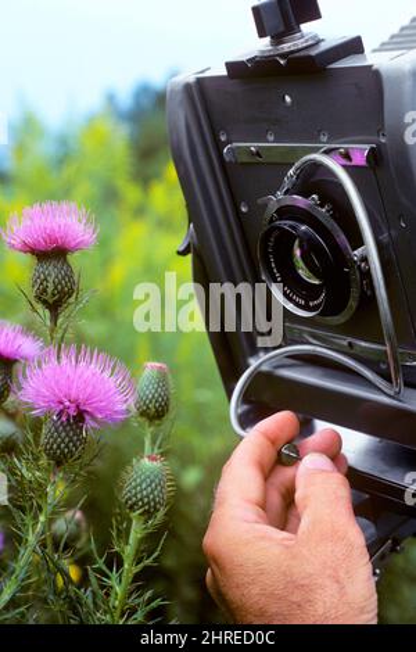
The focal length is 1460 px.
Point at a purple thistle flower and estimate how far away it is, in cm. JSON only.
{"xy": [78, 387], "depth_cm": 65.3}
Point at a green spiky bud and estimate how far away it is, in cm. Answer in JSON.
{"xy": [154, 393], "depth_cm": 68.6}
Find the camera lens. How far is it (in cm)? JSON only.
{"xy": [309, 261], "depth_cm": 70.2}
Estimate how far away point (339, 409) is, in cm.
73.8
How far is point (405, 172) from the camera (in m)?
0.644
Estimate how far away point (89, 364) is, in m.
0.672
